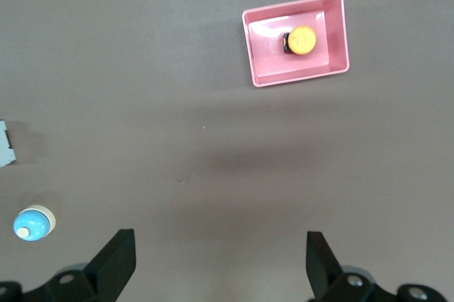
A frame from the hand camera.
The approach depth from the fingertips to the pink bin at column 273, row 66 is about 13.7 inches.
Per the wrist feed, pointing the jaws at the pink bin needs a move up.
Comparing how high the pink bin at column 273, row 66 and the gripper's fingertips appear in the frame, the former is higher.
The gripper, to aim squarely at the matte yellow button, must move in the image up.
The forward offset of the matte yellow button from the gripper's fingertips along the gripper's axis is 10.4 inches.
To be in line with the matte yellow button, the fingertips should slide 3.8 inches right.
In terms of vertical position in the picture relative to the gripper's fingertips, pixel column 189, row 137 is further up.
